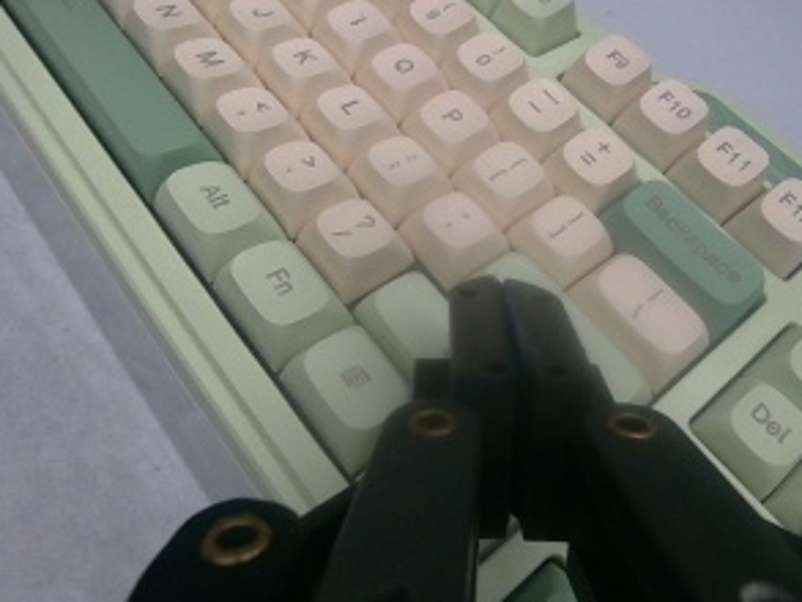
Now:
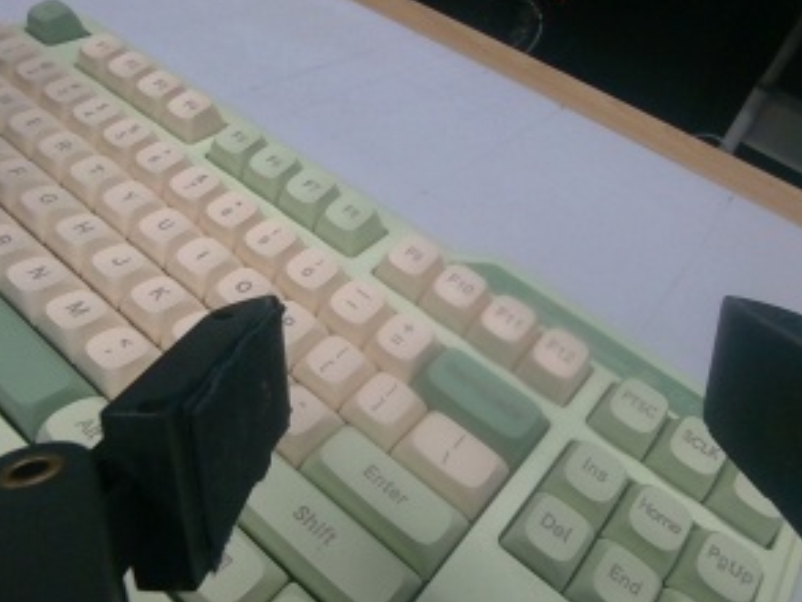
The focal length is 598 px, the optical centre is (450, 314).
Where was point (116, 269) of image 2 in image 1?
[255, 21]
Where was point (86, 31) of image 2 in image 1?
out of view
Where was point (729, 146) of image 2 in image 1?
out of view
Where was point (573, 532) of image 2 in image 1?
[792, 433]
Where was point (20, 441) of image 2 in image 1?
[137, 199]
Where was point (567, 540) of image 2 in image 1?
[784, 441]
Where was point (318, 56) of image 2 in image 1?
out of view
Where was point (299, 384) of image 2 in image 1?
[460, 191]
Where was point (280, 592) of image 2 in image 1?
hidden
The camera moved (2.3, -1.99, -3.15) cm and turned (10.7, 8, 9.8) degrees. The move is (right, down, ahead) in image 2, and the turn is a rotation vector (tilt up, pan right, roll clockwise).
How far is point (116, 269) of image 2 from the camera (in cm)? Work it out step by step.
Same point in image 1: (255, 21)
Lens distortion: small
Corrected for the turn = (255, 21) rotated by (-10.7, -8, -9.8) degrees = (136, 179)
Disparity in y = 179 − 269 = -90 px
Pixels from centre = 179 − 314 = -135 px
Depth = (focal length × move down − pixels from centre × move ahead) ÷ disparity = (598 × (-1.99) − (-135) × (-3.15)) ÷ (-90) = (-1190.02 − 425.25) ÷ (-90) = -1615.27 ÷ (-90) = 17.9 cm
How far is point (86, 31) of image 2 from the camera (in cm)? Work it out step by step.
Same point in image 1: out of view, so can't triangulate
Estimated depth ≈ 26.1 cm
